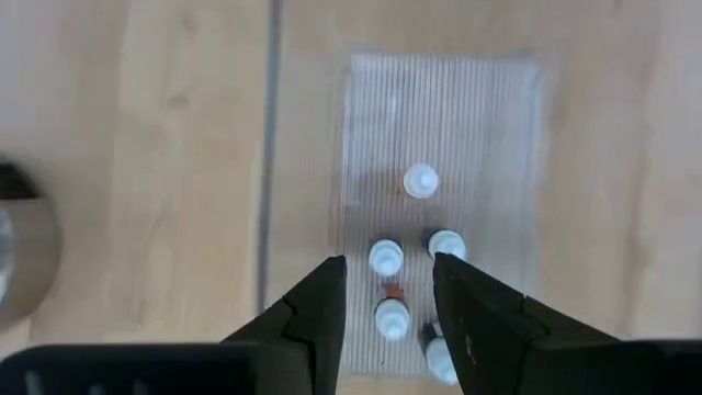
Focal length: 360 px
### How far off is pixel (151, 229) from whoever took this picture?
22.7 centimeters

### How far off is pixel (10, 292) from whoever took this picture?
20.4 centimeters

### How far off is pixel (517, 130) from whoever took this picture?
21.4 centimeters

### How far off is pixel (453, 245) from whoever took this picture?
20.0 centimeters

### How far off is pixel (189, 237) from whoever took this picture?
22.6 centimeters

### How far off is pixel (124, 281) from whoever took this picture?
22.9 centimeters

